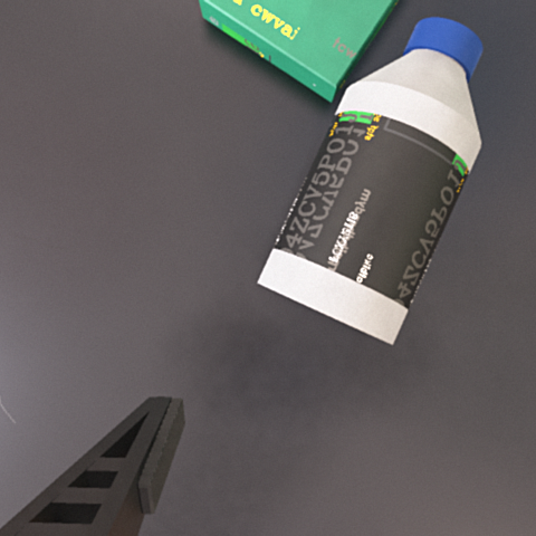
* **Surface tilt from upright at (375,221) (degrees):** 89
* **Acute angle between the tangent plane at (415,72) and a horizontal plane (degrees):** 40
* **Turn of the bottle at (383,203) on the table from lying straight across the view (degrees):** 65
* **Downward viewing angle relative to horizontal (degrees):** 88
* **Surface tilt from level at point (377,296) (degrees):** 24
